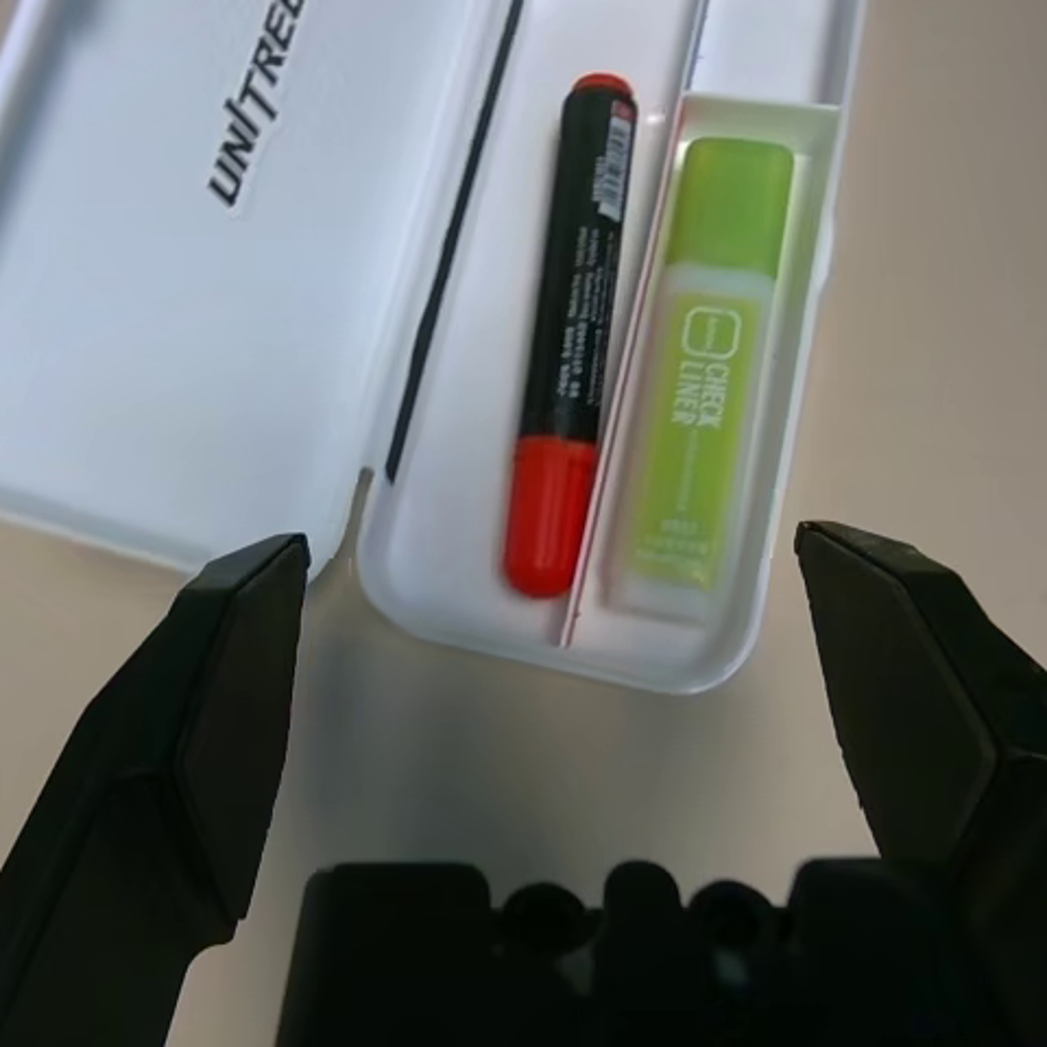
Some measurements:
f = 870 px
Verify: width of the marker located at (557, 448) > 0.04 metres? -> no
